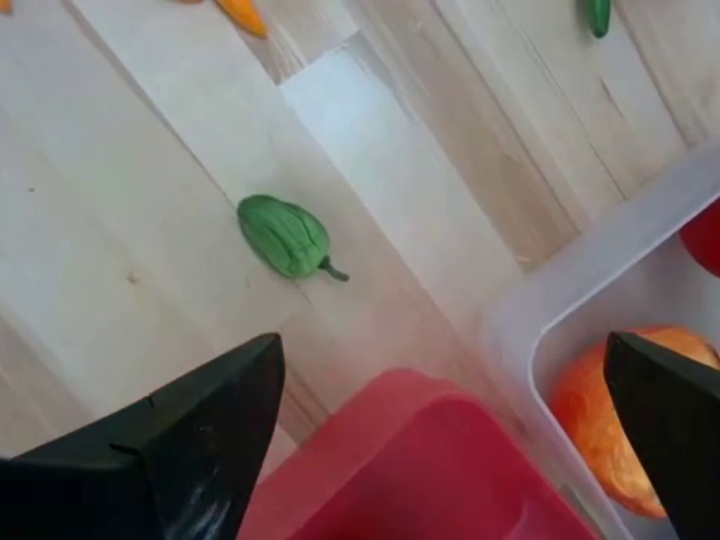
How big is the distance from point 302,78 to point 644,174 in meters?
0.173

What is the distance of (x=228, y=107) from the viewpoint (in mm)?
201

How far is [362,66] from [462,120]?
0.050 metres

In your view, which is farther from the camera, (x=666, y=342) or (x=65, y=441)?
(x=666, y=342)

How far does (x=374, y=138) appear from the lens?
21.1cm

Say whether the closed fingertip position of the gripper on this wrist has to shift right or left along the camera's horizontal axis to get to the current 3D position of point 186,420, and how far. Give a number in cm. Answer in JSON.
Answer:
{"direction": "left", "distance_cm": 4.3}

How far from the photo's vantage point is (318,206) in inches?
8.26

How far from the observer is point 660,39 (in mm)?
230

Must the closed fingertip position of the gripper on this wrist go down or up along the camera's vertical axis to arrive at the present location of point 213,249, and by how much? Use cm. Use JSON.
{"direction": "up", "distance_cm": 2.7}

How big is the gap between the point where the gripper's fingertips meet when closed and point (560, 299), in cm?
8.8

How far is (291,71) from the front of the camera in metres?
0.203

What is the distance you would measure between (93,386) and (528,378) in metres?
0.168

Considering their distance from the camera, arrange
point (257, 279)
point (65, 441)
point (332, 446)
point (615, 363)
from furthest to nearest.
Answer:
1. point (257, 279)
2. point (332, 446)
3. point (615, 363)
4. point (65, 441)

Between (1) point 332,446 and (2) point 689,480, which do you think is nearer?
(2) point 689,480

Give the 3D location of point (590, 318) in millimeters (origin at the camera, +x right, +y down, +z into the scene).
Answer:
(115, 24, 235)

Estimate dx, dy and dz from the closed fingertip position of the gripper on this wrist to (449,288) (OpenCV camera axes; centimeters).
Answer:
(2.2, -1.0, 11.5)

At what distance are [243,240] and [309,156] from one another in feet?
0.146

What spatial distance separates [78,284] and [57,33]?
0.306ft

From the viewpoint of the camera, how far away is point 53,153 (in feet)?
0.630

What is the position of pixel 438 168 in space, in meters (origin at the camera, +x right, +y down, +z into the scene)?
(0.036, -0.045, 0.217)

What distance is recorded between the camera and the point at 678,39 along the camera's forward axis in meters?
0.231

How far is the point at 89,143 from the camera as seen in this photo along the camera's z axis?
194mm

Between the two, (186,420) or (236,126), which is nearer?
(186,420)

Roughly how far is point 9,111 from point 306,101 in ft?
0.355

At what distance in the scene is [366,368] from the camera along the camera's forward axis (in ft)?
0.721

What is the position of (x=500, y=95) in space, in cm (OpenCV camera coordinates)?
(6.4, -8.0, 21.9)

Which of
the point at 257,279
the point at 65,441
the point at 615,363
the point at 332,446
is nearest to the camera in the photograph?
the point at 65,441
